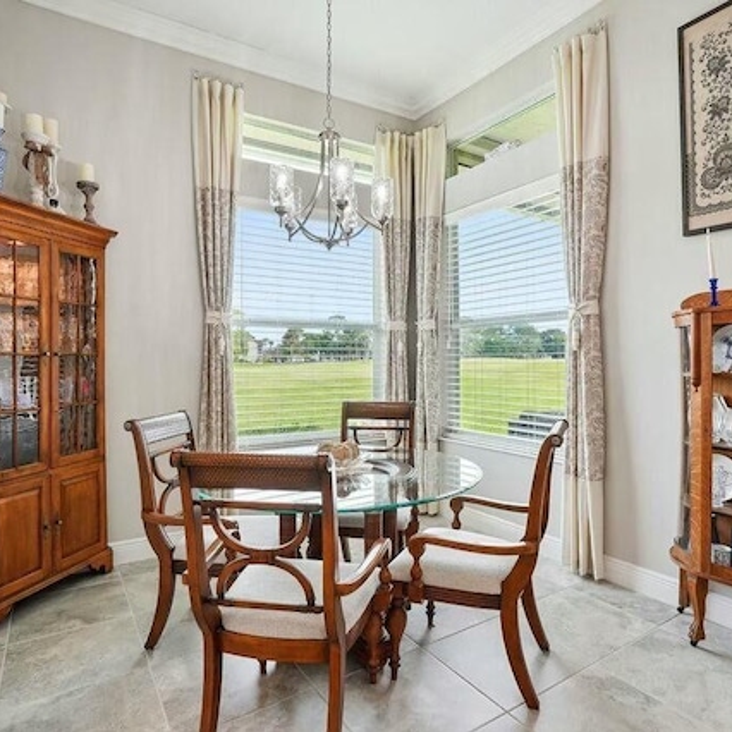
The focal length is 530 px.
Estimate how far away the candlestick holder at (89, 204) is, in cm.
308.2
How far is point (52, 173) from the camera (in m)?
2.914
